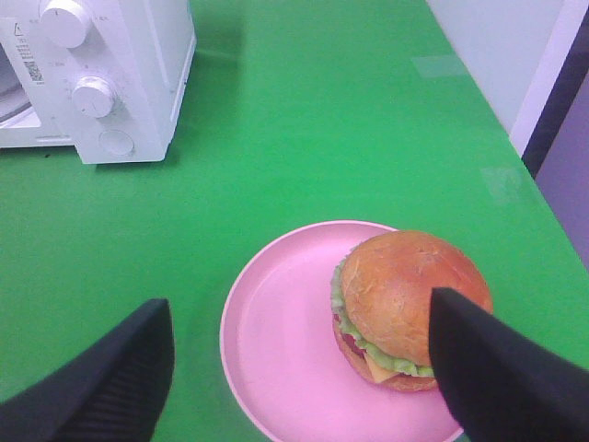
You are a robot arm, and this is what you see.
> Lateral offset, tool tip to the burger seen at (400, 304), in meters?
Estimate: 0.073 m to the right.
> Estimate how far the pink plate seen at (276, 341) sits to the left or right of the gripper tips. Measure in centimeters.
Looks like 1.1 cm to the left.
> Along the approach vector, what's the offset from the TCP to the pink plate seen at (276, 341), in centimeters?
Looks like 22.0 cm.
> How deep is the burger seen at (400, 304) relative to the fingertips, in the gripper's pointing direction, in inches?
About 6.3 in.
